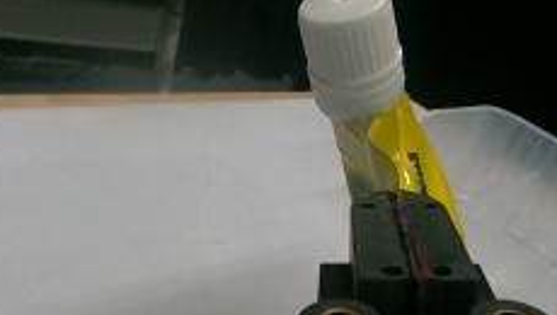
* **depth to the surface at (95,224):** 12.4 in
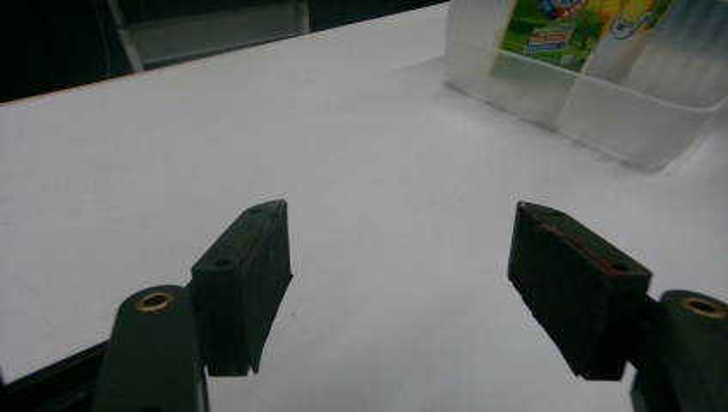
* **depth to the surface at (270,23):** 66.7 in
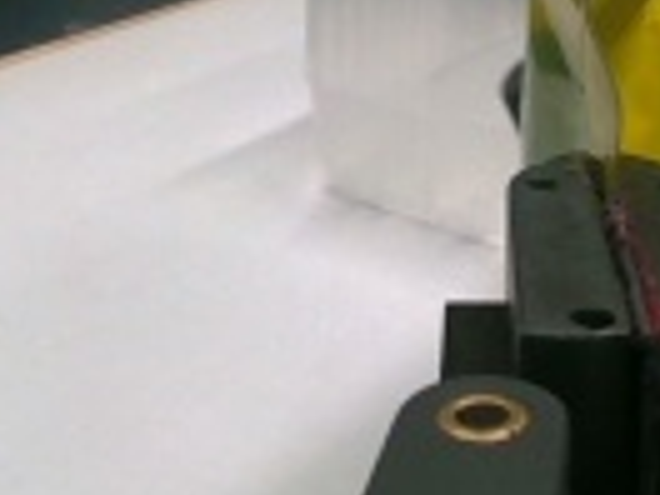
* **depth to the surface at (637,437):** 3.1 in
